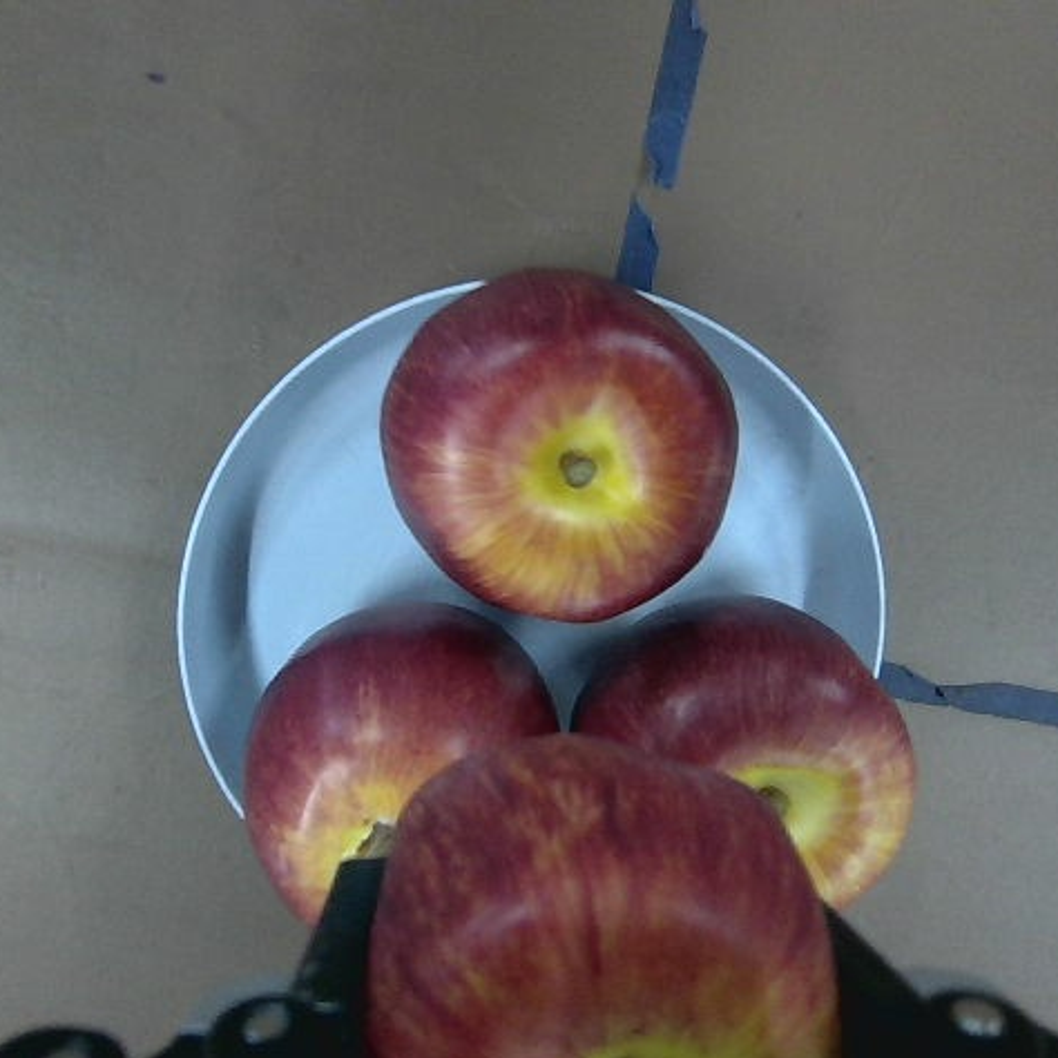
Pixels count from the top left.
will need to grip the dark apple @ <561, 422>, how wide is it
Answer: roughly 7.6 cm
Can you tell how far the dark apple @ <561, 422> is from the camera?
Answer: roughly 20.7 cm
